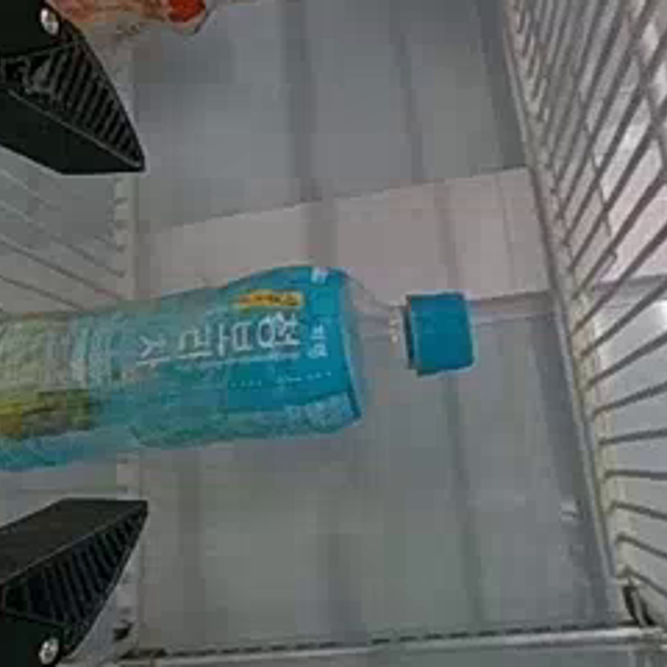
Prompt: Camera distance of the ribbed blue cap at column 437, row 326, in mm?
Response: Roughly 226 millimeters from the viewpoint.

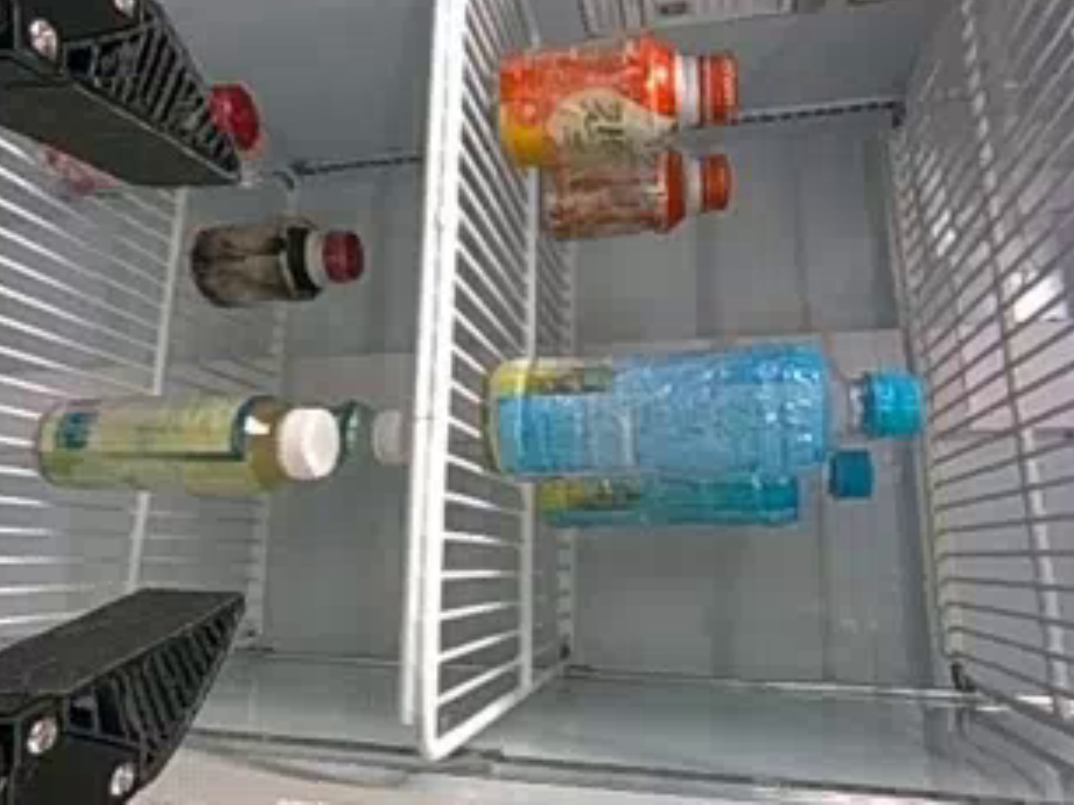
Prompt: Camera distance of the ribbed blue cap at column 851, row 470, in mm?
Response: Roughly 458 millimeters from the viewpoint.

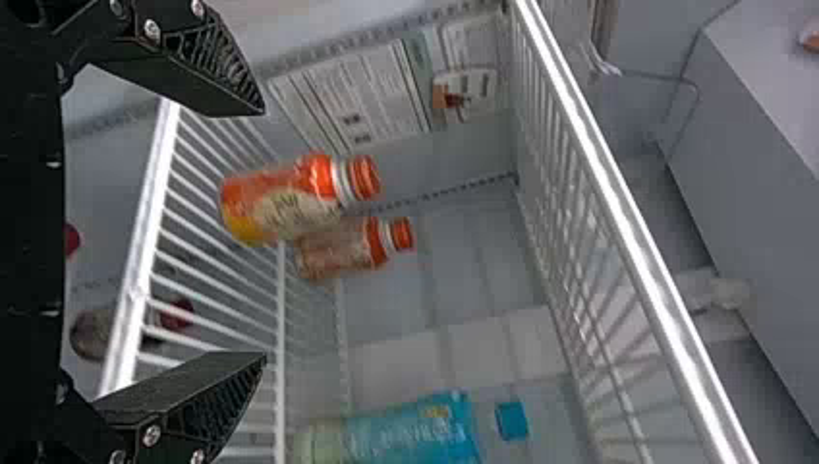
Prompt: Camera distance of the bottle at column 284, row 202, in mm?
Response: Roughly 339 millimeters from the viewpoint.

